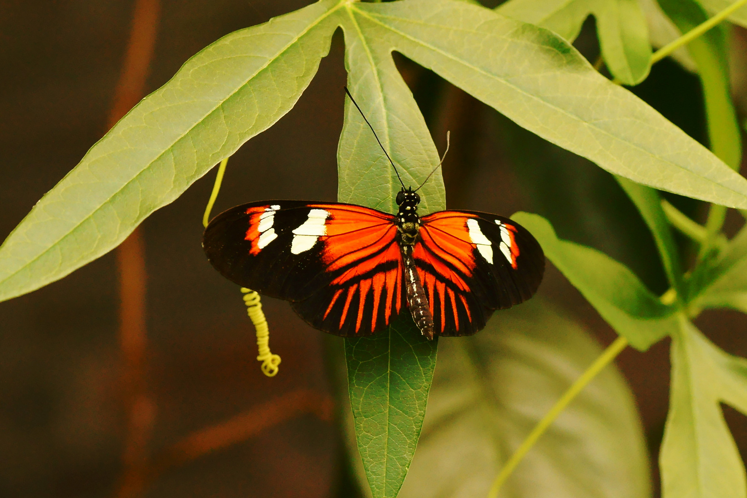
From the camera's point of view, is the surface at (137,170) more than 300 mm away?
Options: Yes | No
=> No
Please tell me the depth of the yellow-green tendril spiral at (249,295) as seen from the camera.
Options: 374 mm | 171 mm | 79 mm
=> 171 mm
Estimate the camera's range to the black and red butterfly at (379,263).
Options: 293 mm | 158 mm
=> 158 mm
